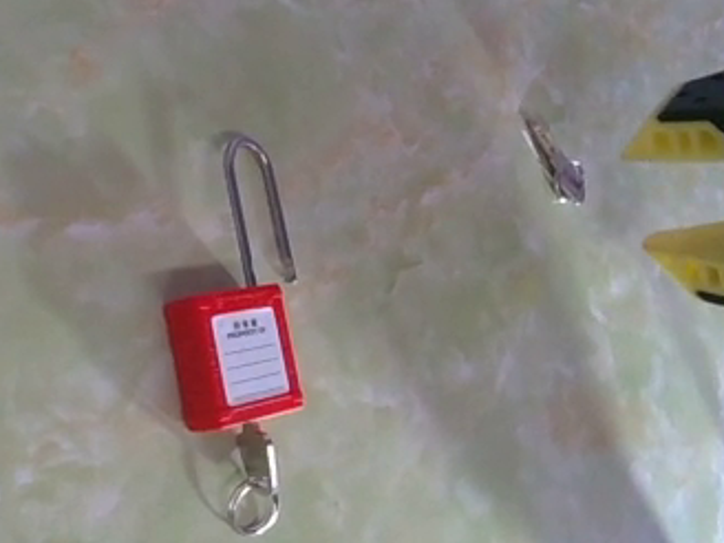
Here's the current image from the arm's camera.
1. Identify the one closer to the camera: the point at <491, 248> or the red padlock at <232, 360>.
the red padlock at <232, 360>
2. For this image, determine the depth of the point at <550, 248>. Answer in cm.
46.7 centimeters
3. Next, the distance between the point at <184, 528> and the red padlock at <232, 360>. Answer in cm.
5.9 centimeters
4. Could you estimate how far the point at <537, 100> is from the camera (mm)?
483 millimeters
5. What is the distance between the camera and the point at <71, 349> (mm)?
267 millimeters
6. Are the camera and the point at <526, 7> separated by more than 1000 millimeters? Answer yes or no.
no
